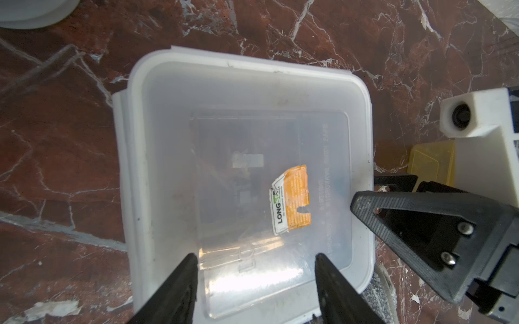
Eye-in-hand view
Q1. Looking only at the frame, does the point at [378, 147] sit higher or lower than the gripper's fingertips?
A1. higher

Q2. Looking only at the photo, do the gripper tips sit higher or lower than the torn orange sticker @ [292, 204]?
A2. lower

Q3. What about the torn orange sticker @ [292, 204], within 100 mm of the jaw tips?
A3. yep

